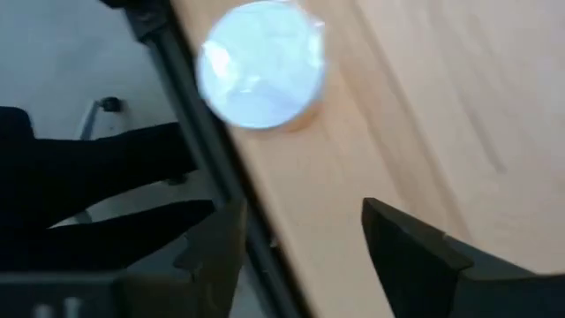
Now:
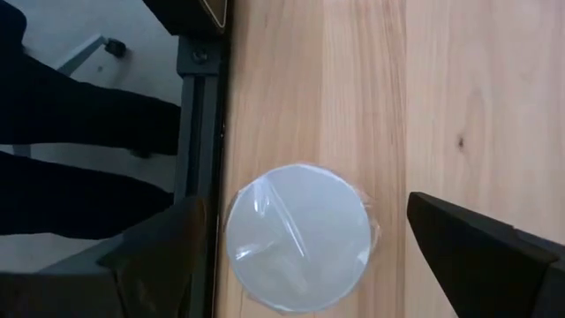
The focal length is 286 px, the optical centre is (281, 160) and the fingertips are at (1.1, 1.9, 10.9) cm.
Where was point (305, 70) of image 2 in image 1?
out of view
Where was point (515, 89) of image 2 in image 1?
out of view
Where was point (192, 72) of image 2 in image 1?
[147, 32]
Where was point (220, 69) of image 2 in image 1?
[167, 16]
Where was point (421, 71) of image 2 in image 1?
out of view
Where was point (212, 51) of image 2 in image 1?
[152, 5]
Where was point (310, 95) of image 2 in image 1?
out of view
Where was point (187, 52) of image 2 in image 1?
[135, 19]
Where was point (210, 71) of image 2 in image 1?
[161, 23]
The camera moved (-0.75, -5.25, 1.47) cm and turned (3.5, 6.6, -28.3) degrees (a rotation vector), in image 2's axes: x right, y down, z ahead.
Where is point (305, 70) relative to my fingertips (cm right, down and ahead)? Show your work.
In image 1: out of view, so can't triangulate
Depth ≈ 15.7 cm
Right of the camera = (x - centre x) × depth / focal length = (305 - 281) × 15.7 / 286 = 1.3 cm
Down from the camera = (y - centre y) × depth / focal length = (70 - 160) × 15.7 / 286 = -4.9 cm
From the fingertips = (right, down, depth) - fingertips = (1.3, -4.9, 15.7) - (1.1, 1.9, 10.9) = (0.2, -6.8, 4.8) cm
Would closing now pinch that exact spot? no
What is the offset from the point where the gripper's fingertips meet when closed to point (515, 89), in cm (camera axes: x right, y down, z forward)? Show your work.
In image 1: out of view, so can't triangulate
Depth ≈ 15.3 cm
Right of the camera ≈ 12.7 cm
Down from the camera ≈ -3.8 cm
From the fingertips = (right, down, depth) - fingertips = (12.7, -3.8, 15.3) - (1.1, 1.9, 10.9) = (11.6, -5.7, 4.4) cm
Would closing now pinch that exact spot? no
